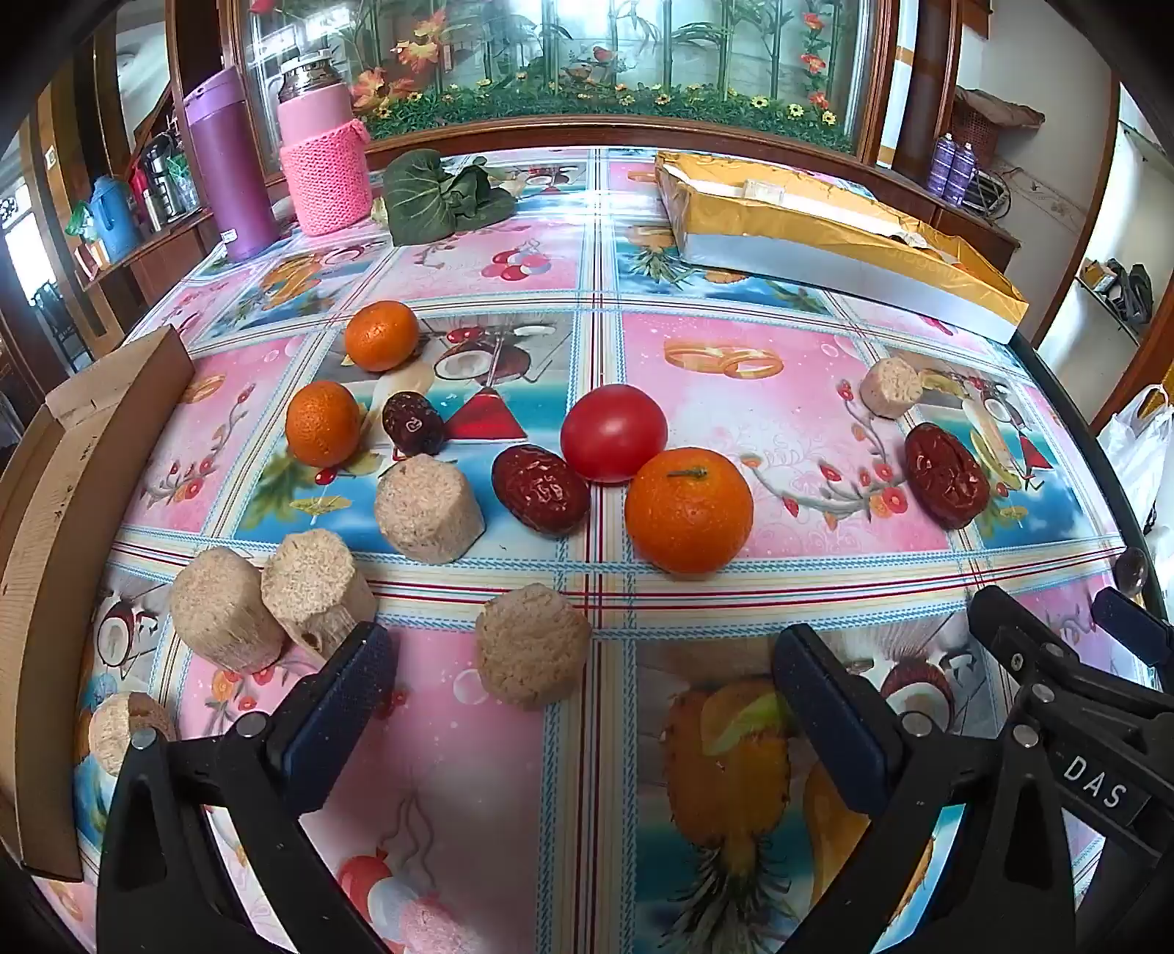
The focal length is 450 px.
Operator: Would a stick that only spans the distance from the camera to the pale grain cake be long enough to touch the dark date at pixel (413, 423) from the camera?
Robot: no
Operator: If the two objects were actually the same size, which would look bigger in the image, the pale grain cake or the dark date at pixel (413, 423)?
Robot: the pale grain cake
